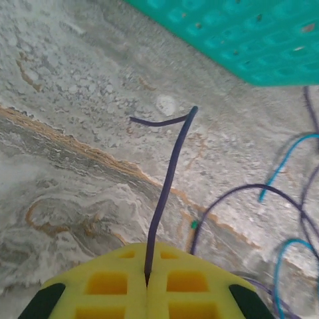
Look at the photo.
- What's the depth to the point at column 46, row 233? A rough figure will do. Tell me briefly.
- Depth: 99 millimetres.
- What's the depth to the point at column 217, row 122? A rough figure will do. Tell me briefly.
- Depth: 142 millimetres.
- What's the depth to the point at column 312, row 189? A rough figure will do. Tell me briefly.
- Depth: 176 millimetres.
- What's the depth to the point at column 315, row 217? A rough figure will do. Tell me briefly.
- Depth: 175 millimetres.
